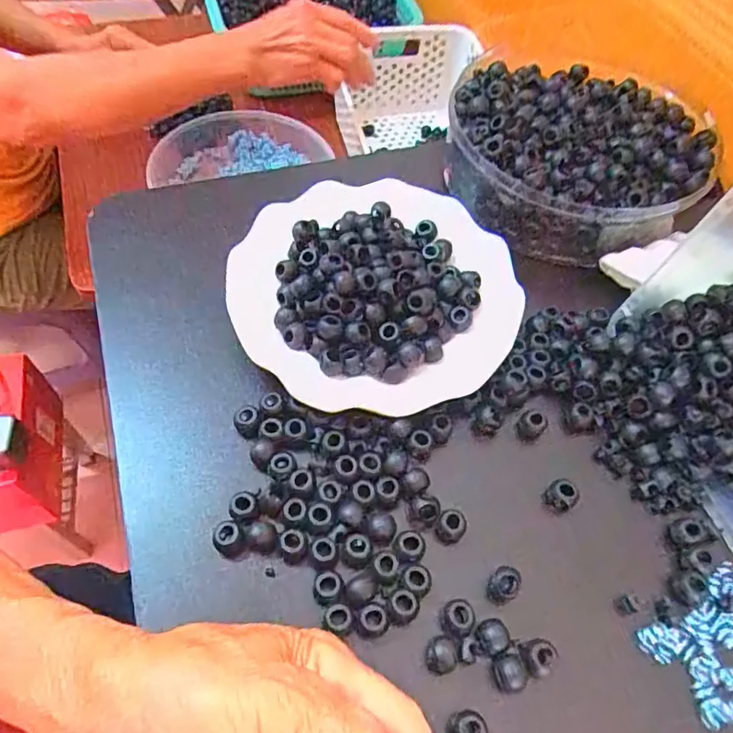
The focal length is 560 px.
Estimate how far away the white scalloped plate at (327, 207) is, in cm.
35.9
